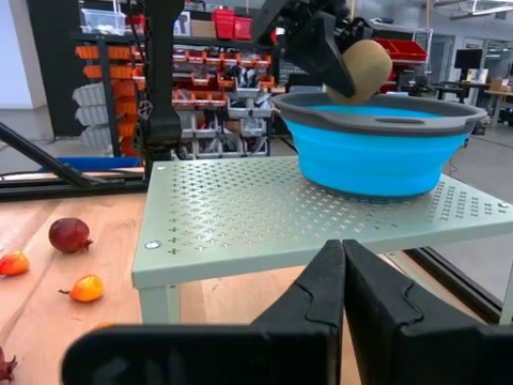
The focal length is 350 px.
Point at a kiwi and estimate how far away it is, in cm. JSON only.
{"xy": [367, 65], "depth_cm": 34.7}
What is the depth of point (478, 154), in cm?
480.4
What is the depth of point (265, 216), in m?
0.278
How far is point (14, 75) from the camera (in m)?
3.904
